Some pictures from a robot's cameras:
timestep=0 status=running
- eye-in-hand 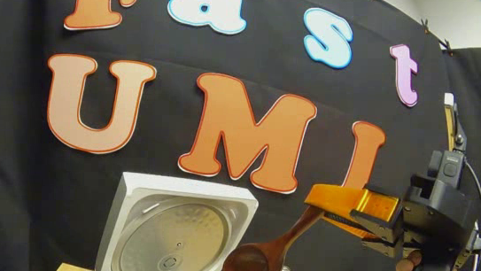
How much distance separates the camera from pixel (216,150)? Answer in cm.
78.8

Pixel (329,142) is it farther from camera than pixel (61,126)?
Yes

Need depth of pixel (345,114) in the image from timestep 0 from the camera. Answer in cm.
88.5

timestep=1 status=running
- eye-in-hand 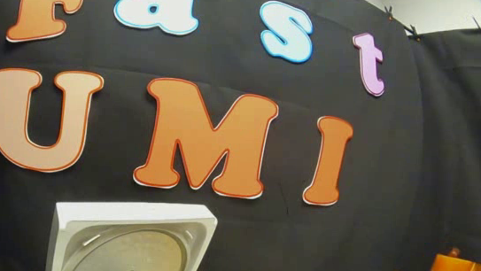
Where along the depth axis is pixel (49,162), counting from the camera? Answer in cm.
61.1

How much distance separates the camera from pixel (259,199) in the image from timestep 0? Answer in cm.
82.8

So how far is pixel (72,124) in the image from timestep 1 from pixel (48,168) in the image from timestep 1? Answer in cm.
15.6

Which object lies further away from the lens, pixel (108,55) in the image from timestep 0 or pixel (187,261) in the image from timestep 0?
pixel (108,55) in the image from timestep 0

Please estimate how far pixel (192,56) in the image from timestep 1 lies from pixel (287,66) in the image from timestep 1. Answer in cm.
29.1

